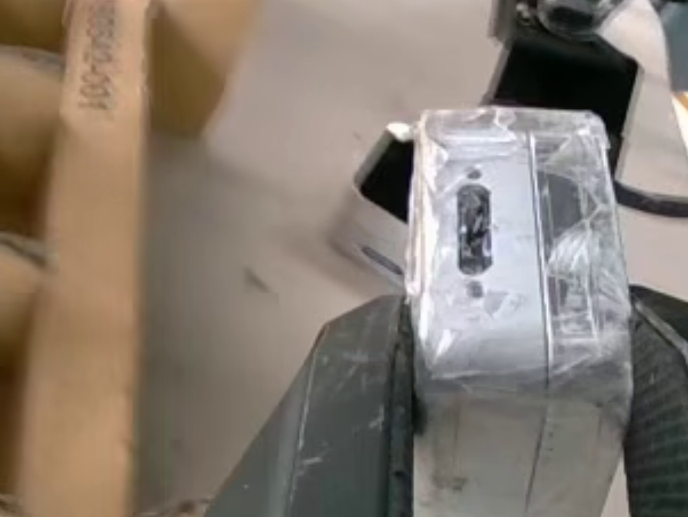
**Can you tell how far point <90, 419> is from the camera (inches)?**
Depth: 6.1 in.

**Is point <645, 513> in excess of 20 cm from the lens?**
no

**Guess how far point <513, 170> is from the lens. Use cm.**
Its depth is about 10.0 cm.

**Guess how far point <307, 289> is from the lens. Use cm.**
About 24.2 cm from the camera.

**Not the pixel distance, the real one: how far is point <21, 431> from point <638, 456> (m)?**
Straight line: 0.105 m.

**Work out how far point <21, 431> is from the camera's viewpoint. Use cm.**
Around 15.1 cm.

